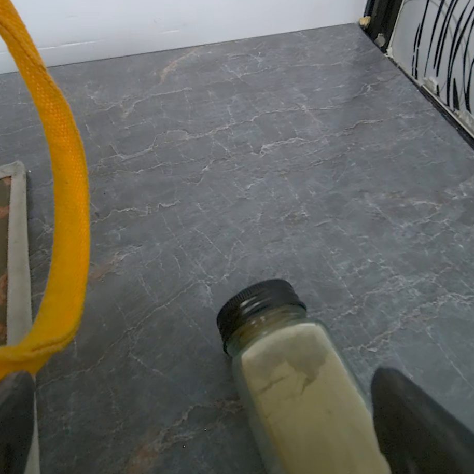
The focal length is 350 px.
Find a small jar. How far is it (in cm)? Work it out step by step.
Location: (302, 394)
Edge pixels: (248, 417), (356, 380)
Apparent size = √((356 − 248)² + (417 − 380)²) = 114 px
Physical size ≈ 4.4 cm
Distance = focal length × physical size ÷ apparent size = 350 × 4.4 ÷ 114 = 13.5 cm
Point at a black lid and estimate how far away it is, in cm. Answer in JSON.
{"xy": [267, 295], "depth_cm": 15.9}
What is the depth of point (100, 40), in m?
0.433
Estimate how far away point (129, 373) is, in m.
0.181
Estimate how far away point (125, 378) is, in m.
0.180
